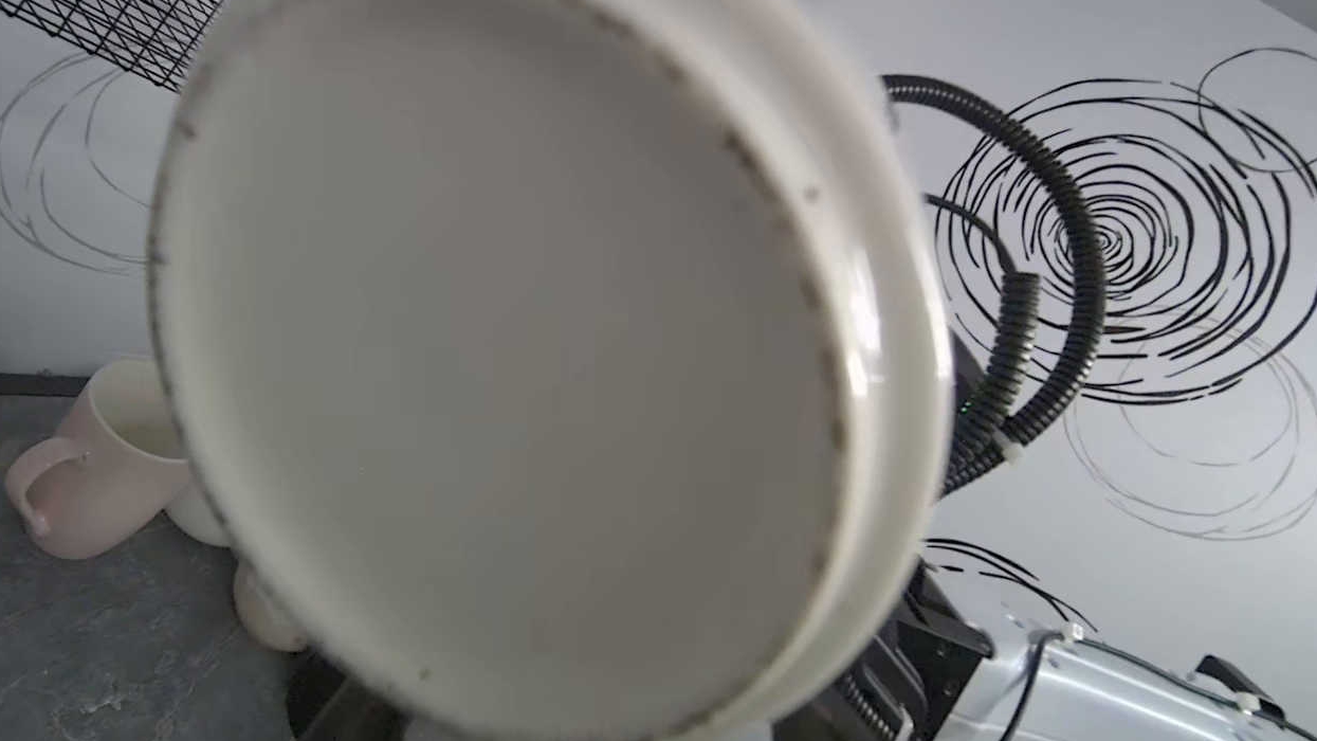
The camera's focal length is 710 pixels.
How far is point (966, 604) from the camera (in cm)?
30.1
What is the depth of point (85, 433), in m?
0.407
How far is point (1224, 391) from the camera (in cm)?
65.7
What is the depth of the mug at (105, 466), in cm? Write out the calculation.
Actual size ≈ 7.8 cm
Edge pixels: (66, 416), (148, 520)
Size in the image = √((148 - 66)² + (520 - 416)²) = 132 px
Distance = focal length × actual size / size in the image = 710 × 7.8 / 132 = 42.0 cm
